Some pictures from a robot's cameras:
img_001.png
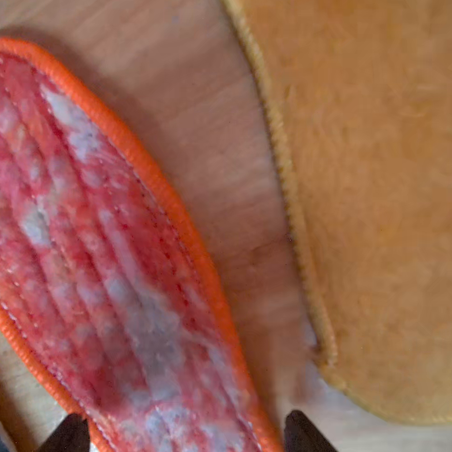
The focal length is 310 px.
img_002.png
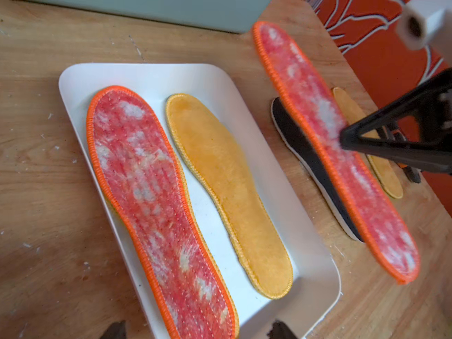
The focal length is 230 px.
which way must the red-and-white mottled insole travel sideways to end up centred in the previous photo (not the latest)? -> Right
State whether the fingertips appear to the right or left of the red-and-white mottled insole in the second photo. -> Right
